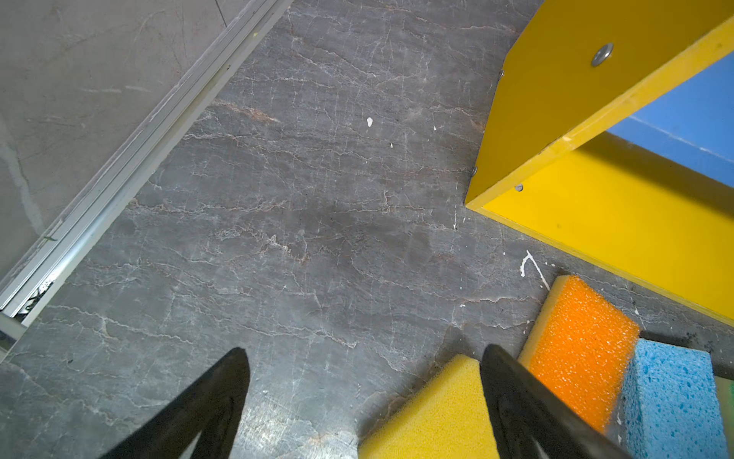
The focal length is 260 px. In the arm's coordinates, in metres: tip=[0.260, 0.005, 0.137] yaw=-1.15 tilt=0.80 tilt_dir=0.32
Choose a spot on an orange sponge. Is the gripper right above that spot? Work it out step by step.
Orange sponge: pixel (579, 346)
Where the gripper would land: (348, 335)
Error right in the picture ≈ 0.193 m
Error up in the picture ≈ -0.011 m
Picture right, in the arm's axes = (cos(yaw), sin(yaw)) = (cos(-1.15), sin(-1.15)) = (0.408, -0.913)
Picture up, in the arm's axes = (-sin(yaw), cos(yaw)) = (0.913, 0.408)
Move = error right * picture right + error up * picture up = 0.193 * (0.408, -0.913) + (-0.011) * (0.913, 0.408) = (0.069, -0.181) m
New position = tip + move = (0.260, 0.005) + (0.069, -0.181) = (0.329, -0.176) m
Distance to move = sqrt(0.069^2 + (-0.181)^2) = 0.194 m
Lined up (within 0.02 m)? 0.194 >= 0.02, so no
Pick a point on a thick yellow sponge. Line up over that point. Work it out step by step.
Thick yellow sponge: pixel (439, 426)
Where the gripper would land: (348, 335)
Error right in the picture ≈ 0.066 m
Error up in the picture ≈ -0.057 m
Picture right, in the arm's axes = (cos(yaw), sin(yaw)) = (cos(-1.15), sin(-1.15)) = (0.408, -0.913)
Picture up, in the arm's axes = (-sin(yaw), cos(yaw)) = (0.913, 0.408)
Move = error right * picture right + error up * picture up = 0.066 * (0.408, -0.913) + (-0.057) * (0.913, 0.408) = (-0.025, -0.084) m
New position = tip + move = (0.260, 0.005) + (-0.025, -0.084) = (0.235, -0.079) m
Distance to move = sqrt((-0.025)^2 + (-0.084)^2) = 0.088 m
Lined up before moving (within 0.02 m)? 0.088 >= 0.02, so no
